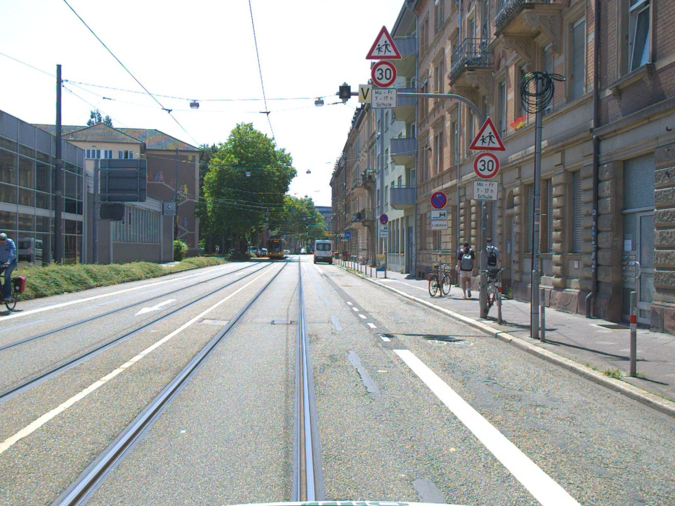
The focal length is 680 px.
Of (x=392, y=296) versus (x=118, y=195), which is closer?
(x=392, y=296)

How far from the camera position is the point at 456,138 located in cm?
3062

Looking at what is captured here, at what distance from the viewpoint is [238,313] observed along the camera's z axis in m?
16.7

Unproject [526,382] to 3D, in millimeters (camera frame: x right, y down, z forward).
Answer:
(2362, 1543, 8599)

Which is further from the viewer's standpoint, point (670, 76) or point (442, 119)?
point (442, 119)

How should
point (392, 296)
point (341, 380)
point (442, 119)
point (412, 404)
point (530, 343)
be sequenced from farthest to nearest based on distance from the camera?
point (442, 119), point (392, 296), point (530, 343), point (341, 380), point (412, 404)

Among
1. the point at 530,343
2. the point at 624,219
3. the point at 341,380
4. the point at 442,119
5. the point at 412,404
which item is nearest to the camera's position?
the point at 412,404

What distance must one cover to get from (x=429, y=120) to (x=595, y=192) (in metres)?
20.9

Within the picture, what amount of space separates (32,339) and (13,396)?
15.1 feet

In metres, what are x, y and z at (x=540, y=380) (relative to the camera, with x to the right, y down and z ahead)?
(2.57, 1.54, 8.71)

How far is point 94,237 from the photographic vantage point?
42484mm

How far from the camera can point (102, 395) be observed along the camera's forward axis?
7.09 metres

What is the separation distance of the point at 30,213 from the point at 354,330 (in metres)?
24.9

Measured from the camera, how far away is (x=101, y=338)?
11.6 meters

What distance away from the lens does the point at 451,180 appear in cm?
3062

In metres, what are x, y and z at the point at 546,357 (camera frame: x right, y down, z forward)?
(3.25, 1.55, 10.68)

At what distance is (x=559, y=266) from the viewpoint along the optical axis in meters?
17.8

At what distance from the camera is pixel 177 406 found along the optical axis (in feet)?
22.1

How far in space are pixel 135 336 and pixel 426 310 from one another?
924 cm

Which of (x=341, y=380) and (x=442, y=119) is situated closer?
(x=341, y=380)

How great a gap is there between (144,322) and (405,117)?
31.4 m

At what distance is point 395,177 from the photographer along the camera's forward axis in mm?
48592

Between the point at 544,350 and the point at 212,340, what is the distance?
5.50 meters
